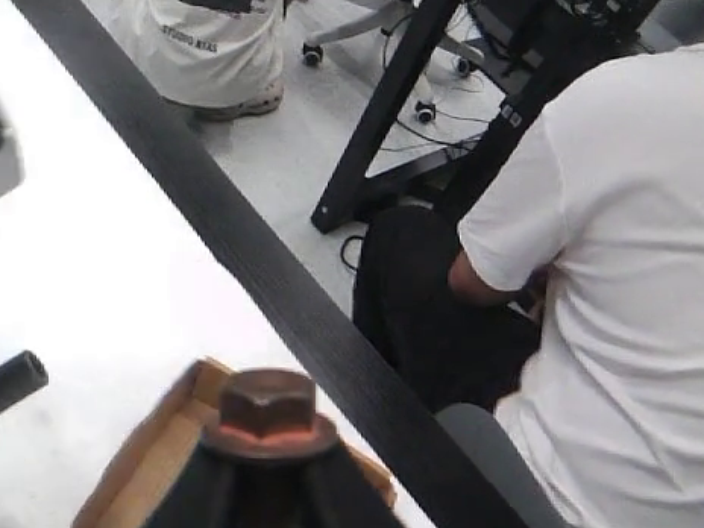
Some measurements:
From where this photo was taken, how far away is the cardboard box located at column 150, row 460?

19.7 in.

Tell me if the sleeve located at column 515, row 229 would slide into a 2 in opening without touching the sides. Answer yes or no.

No.

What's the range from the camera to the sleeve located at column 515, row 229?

29.0 in.

